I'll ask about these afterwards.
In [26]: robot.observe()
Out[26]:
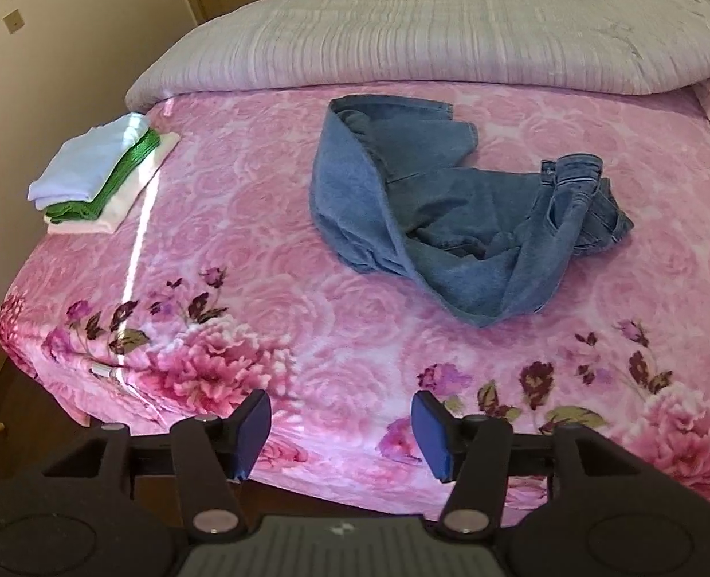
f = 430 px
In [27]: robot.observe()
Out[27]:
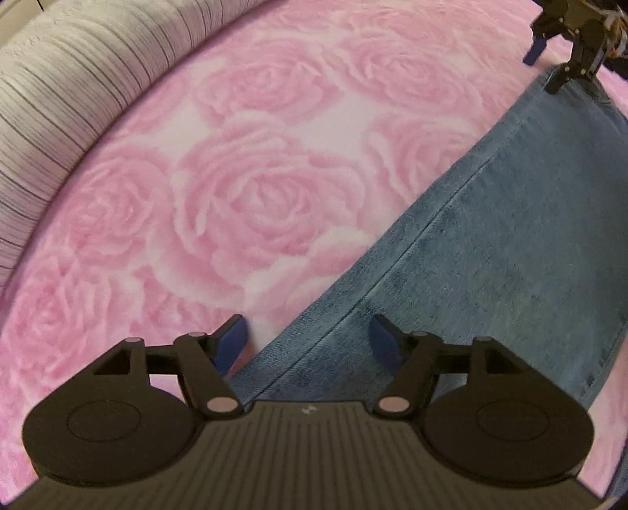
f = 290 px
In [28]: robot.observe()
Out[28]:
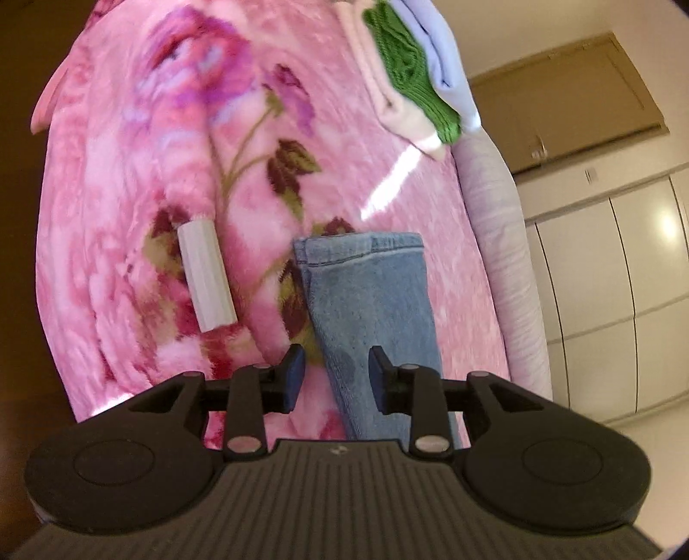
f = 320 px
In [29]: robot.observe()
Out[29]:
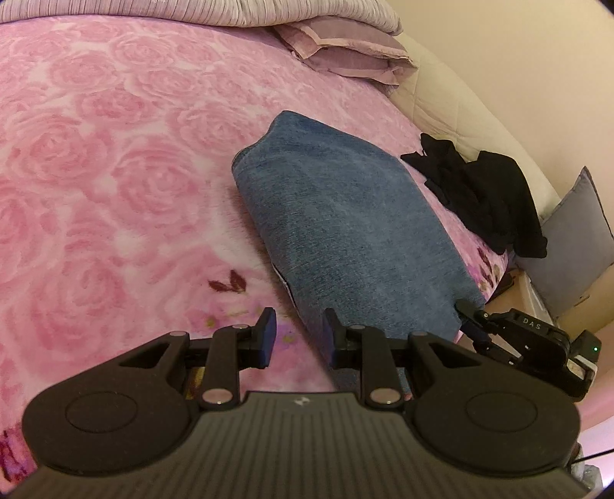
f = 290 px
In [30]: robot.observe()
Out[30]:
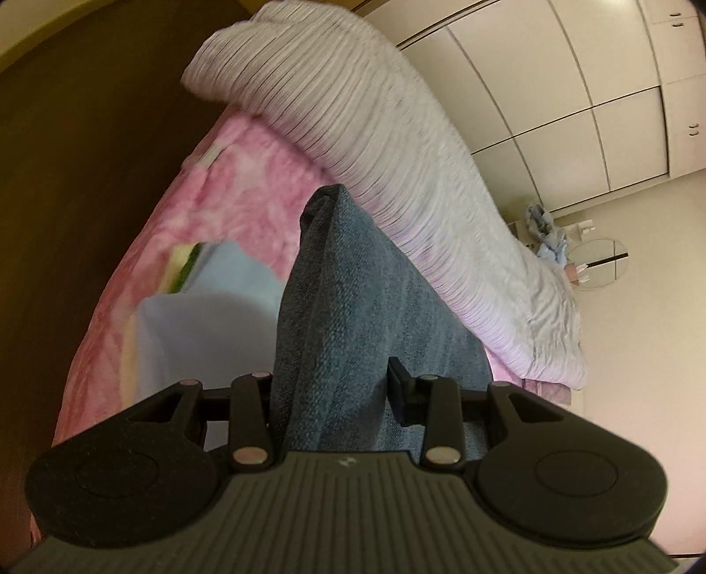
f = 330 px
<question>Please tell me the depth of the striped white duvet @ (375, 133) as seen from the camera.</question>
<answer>53.6 centimetres</answer>
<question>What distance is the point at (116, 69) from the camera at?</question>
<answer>74.7 centimetres</answer>
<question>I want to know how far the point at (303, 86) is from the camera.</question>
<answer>44.2 centimetres</answer>
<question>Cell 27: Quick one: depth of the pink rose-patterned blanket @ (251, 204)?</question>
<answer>15.4 centimetres</answer>
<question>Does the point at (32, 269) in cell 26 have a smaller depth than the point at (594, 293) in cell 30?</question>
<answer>Yes</answer>
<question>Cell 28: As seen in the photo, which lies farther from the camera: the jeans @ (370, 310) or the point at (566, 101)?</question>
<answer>The point at (566, 101)</answer>
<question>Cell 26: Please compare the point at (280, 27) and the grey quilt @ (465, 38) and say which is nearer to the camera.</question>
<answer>The grey quilt @ (465, 38)</answer>
